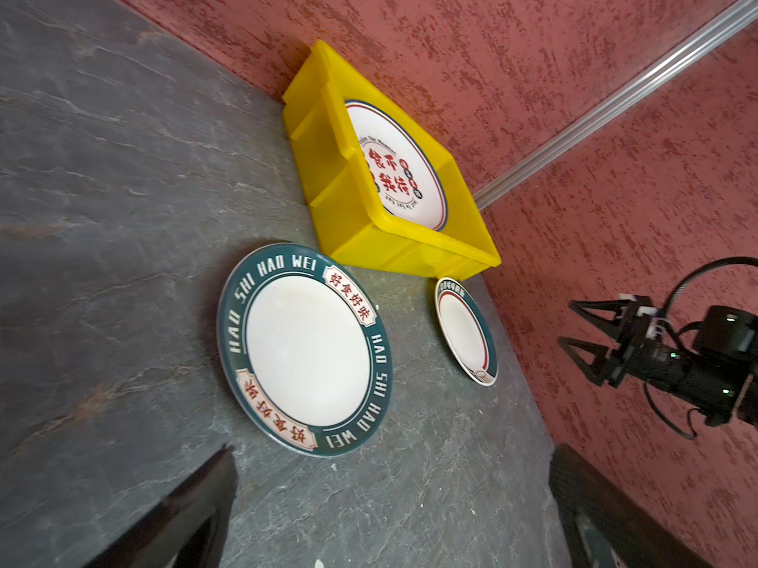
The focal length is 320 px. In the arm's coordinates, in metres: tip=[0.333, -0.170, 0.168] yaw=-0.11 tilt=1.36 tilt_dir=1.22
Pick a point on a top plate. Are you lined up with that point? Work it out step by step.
Top plate: pixel (300, 328)
Where the gripper would land if lowered vertically: (173, 534)
Offset right in the image ≈ 0.039 m
Offset up in the image ≈ 0.147 m
Image right, in the arm's axes = (cos(yaw), sin(yaw)) = (cos(-0.11), sin(-0.11)) = (0.994, -0.110)
Image up, in the arm's axes = (-sin(yaw), cos(yaw)) = (0.110, 0.994)
Move = offset right · image right + offset up · image up = 0.039 · (0.994, -0.110) + 0.147 · (0.110, 0.994) = (0.055, 0.142) m
Target = tip + move = (0.333, -0.170) + (0.055, 0.142) = (0.388, -0.028) m
Length of the move = √(0.055² + 0.142²) = 0.152 m
Lined up (within 0.02 m)? 0.152 ≥ 0.02, so no
